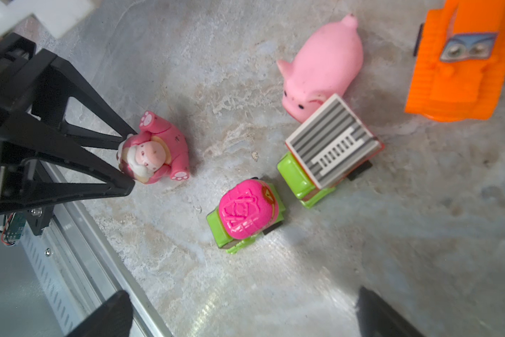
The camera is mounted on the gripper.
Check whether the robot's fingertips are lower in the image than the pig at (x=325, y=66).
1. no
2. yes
2.
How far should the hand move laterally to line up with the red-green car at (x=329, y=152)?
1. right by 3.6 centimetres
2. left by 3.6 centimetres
1.
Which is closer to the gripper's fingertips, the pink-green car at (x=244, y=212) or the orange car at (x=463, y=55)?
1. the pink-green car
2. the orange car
1.
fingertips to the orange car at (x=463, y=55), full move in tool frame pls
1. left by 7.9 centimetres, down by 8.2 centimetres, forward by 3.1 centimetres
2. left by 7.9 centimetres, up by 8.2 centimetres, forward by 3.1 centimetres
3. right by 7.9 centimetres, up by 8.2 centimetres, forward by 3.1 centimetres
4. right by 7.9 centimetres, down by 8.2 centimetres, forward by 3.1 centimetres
3.
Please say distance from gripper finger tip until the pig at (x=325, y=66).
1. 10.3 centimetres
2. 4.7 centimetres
1.
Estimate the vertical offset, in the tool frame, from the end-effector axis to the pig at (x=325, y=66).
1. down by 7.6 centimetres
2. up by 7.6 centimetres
2.
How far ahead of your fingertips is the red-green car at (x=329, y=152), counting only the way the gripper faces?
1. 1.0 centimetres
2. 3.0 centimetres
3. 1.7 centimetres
2.
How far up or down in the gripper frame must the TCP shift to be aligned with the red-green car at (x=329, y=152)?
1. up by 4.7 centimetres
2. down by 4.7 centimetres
1.
